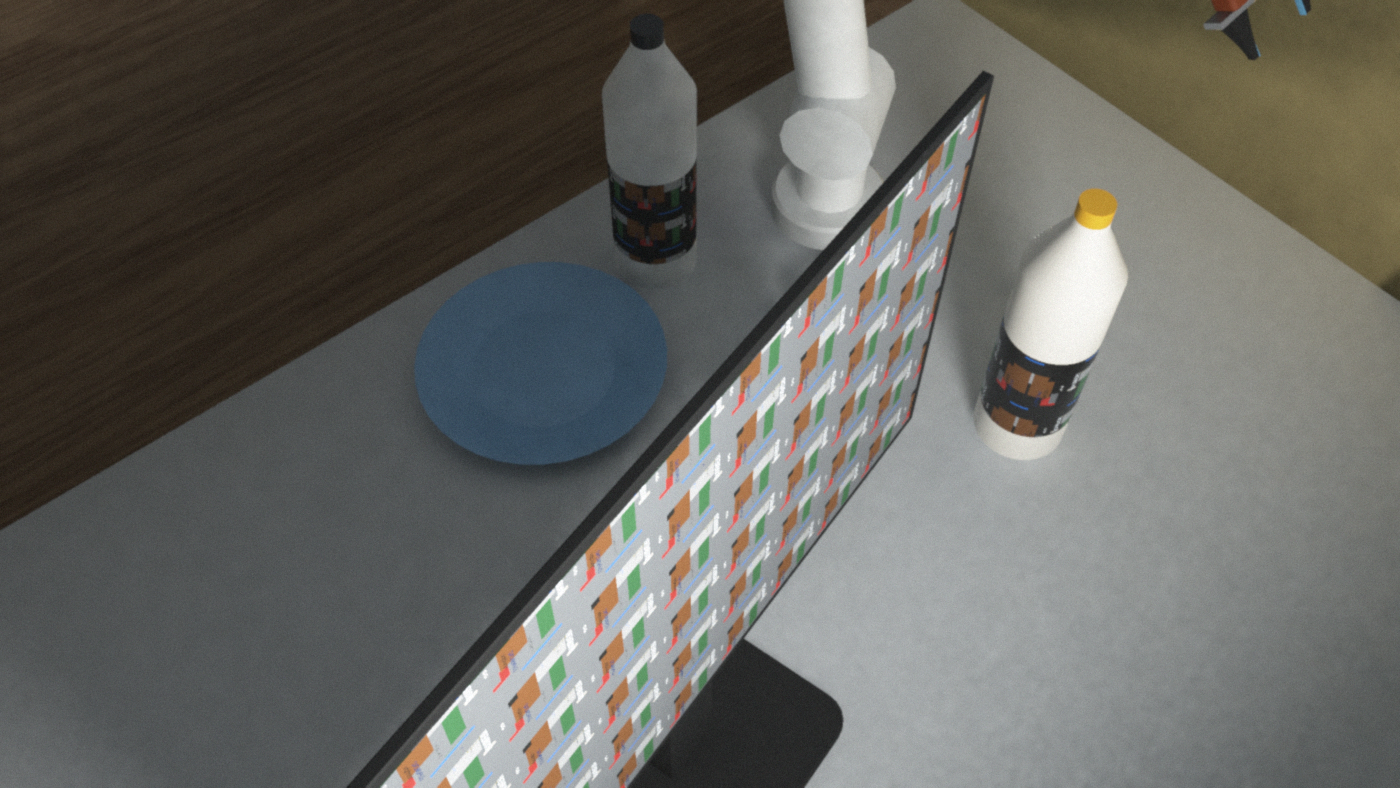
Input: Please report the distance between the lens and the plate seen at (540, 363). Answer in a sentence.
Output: The distance between the lens and the plate seen at (540, 363) is 1.32m.
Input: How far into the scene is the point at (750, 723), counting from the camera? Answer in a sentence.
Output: The point at (750, 723) has a depth from the camera of 1.09m.
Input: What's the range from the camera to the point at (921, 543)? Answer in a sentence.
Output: The range from the camera to the point at (921, 543) is 1.20m.
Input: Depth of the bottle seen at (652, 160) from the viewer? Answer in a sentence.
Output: By my estimate, the bottle seen at (652, 160) is 1.22m from the camera.
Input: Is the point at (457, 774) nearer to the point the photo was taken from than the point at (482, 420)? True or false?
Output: True
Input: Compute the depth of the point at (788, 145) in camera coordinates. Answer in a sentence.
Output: From where the picture was taken, the point at (788, 145) is about 1.31m away.
